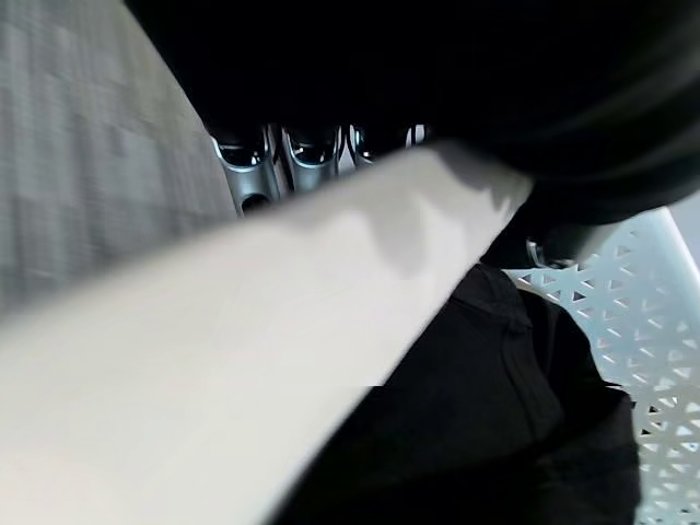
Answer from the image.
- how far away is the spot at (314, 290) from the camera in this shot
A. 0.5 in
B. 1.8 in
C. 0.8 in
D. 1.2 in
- B
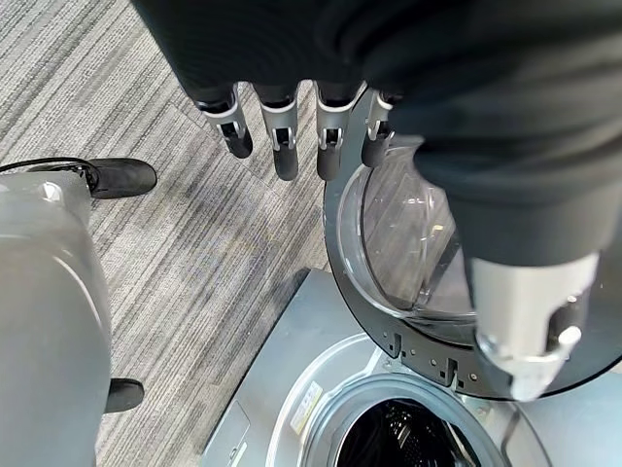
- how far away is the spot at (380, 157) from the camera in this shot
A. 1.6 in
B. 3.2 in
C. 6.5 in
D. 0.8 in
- C
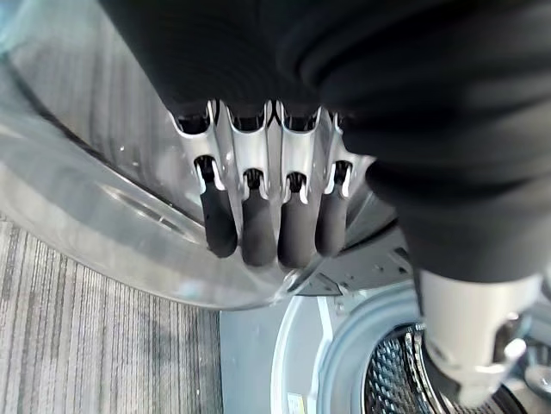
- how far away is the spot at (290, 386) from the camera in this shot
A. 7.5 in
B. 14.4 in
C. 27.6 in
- B
